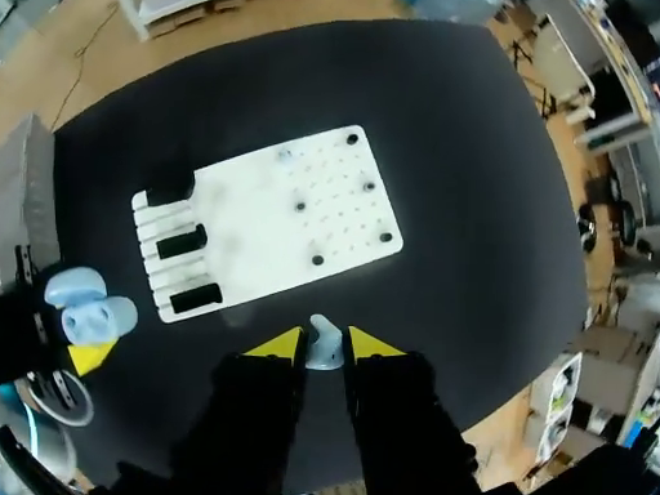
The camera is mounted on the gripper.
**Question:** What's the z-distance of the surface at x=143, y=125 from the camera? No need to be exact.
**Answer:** 27 cm

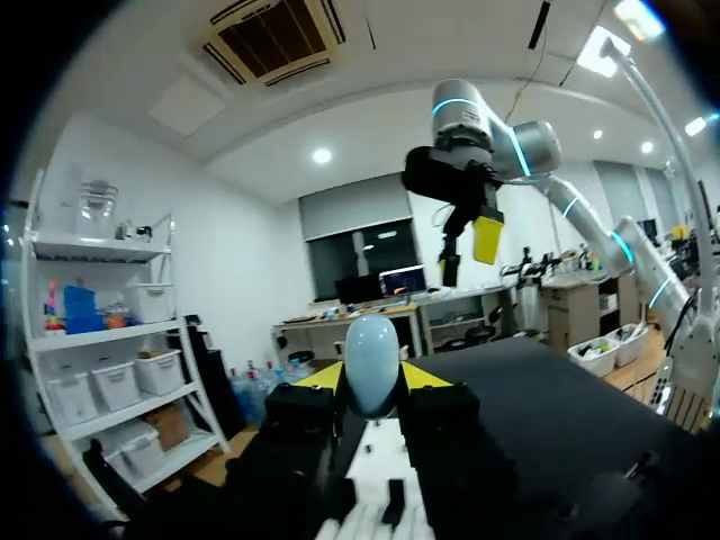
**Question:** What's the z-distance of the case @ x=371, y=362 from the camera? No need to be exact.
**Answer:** 9 cm

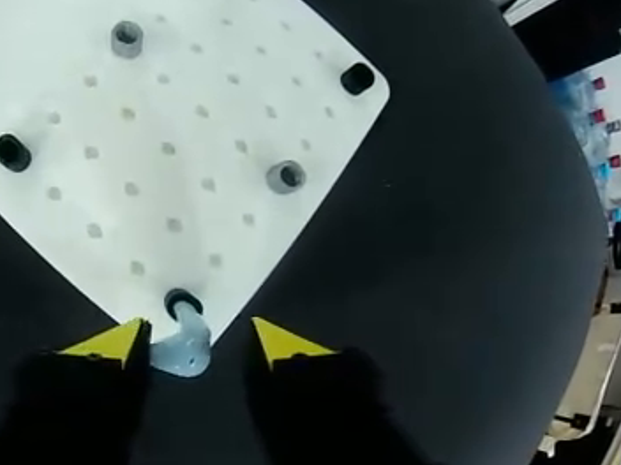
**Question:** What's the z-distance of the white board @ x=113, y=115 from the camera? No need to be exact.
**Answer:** 12 cm

